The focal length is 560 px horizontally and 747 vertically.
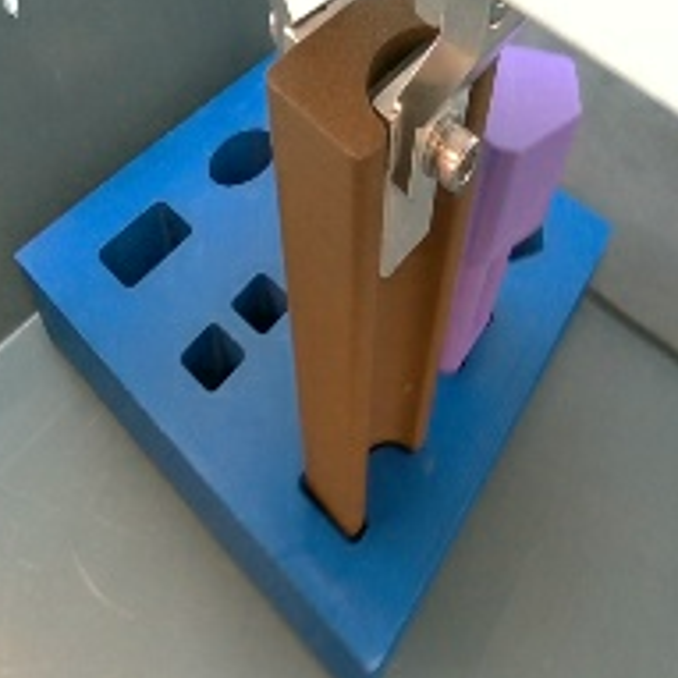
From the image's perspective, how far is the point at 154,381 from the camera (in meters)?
0.247

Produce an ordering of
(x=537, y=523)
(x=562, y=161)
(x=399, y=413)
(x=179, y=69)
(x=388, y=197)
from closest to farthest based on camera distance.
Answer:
1. (x=388, y=197)
2. (x=562, y=161)
3. (x=399, y=413)
4. (x=537, y=523)
5. (x=179, y=69)

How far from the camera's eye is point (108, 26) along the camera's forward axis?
31.3 cm

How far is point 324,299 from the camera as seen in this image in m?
0.135

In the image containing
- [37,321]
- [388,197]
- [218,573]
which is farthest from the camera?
[37,321]

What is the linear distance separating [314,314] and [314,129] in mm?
44

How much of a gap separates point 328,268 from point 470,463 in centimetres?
13.5

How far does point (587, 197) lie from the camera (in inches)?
13.64

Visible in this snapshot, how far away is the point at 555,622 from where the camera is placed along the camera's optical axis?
10.21 inches

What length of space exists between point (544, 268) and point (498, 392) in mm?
68

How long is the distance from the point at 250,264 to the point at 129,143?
0.127 meters

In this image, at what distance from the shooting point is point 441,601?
0.261 m

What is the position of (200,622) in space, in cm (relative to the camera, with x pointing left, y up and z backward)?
(6.2, -9.5, -25.0)

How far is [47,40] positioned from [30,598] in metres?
0.213

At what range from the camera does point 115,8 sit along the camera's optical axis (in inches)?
12.35

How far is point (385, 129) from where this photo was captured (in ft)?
0.345

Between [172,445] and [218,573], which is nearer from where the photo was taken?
[172,445]

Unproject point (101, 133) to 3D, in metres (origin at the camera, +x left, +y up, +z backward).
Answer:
(0.144, 0.094, -0.329)

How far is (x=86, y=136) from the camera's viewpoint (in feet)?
1.059

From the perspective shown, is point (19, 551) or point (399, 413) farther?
point (19, 551)

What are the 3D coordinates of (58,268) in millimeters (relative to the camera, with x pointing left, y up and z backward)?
(140, 27, -274)
